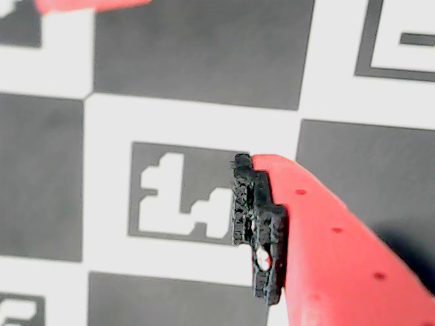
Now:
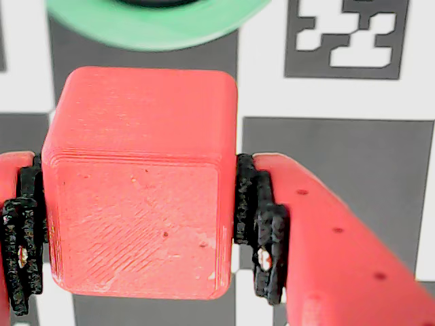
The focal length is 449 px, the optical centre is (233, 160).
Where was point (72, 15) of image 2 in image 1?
out of view
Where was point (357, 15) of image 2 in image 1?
out of view
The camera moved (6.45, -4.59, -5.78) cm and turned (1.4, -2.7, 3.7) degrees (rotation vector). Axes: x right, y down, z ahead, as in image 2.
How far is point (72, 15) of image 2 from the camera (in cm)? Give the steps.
Same point in image 1: out of view, so can't triangulate
Depth ≈ 13.2 cm
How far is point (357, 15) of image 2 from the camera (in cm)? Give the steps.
Same point in image 1: out of view, so can't triangulate
Depth ≈ 12.9 cm
